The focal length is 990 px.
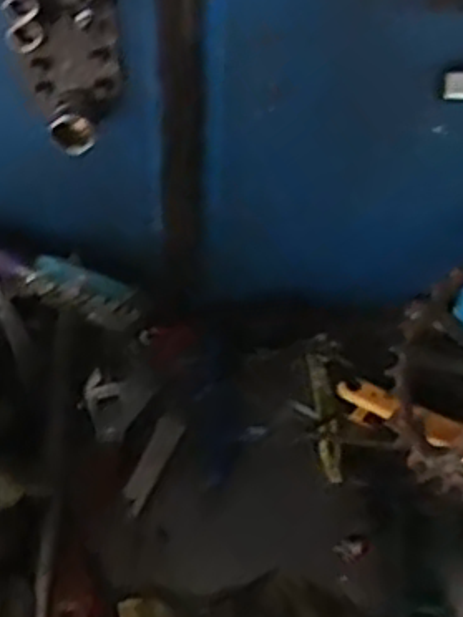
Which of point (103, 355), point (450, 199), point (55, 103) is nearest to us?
point (55, 103)

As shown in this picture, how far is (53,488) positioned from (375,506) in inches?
9.47

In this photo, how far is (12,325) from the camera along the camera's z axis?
0.780 m

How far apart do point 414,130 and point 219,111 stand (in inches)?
5.66

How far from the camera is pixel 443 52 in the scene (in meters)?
0.675

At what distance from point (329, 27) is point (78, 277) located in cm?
28.3

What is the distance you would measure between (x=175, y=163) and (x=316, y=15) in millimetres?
151

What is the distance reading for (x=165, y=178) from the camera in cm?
75.5

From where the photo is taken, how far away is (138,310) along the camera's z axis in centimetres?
83.4

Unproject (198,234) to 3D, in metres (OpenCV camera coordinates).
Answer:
(-0.027, -0.061, 0.802)

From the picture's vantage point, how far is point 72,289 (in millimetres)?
816

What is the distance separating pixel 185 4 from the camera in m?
0.639

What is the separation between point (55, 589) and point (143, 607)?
6.1cm

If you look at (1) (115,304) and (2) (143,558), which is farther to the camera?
(1) (115,304)

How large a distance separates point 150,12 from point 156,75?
52 millimetres

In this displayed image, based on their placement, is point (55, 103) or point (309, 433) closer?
point (55, 103)

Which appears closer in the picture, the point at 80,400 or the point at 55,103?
the point at 55,103

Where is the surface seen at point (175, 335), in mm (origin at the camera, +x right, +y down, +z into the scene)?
(-49, 23, 849)

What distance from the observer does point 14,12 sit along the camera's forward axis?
61.7 cm

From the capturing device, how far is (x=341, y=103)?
0.738 metres

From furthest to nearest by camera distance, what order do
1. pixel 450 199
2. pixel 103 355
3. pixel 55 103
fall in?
1. pixel 103 355
2. pixel 450 199
3. pixel 55 103

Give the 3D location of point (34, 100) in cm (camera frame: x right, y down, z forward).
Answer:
(-14.2, -15.1, 69.3)

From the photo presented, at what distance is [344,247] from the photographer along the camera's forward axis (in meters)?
0.816
